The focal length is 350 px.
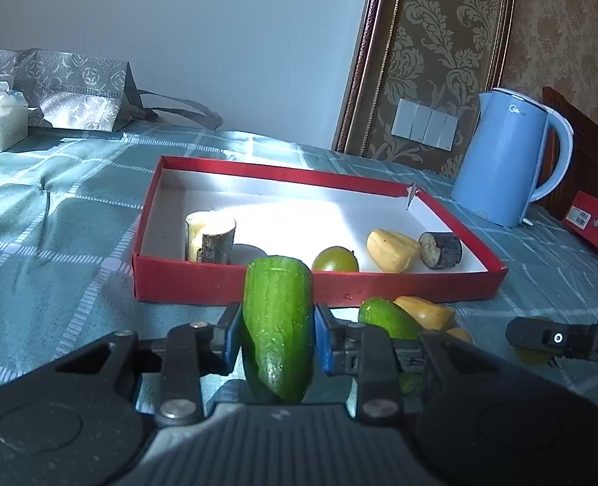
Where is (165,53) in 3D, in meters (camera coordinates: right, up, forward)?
(-0.303, 0.434, 0.662)

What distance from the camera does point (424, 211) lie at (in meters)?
0.41

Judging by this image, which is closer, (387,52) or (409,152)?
(387,52)

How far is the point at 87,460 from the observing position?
4.1cm

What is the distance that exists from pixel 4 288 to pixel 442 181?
74.5 cm

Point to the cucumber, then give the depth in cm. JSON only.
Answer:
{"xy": [277, 321], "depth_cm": 12.7}

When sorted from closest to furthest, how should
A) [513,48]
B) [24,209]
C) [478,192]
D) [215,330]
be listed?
[215,330] < [24,209] < [478,192] < [513,48]

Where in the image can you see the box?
(319, 286)

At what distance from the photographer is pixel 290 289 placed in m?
0.14

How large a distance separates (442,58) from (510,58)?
0.929 feet

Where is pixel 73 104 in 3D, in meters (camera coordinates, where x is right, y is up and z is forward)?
(-0.350, 0.213, 0.422)

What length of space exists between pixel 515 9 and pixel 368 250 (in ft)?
3.03

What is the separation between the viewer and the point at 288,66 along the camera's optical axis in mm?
696

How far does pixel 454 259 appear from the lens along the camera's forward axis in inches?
12.08

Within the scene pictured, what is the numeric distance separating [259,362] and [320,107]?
0.71m

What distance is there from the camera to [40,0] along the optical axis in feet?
1.70

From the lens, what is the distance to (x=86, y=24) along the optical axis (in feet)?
1.93

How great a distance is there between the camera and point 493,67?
0.70 m

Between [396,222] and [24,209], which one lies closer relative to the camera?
[24,209]
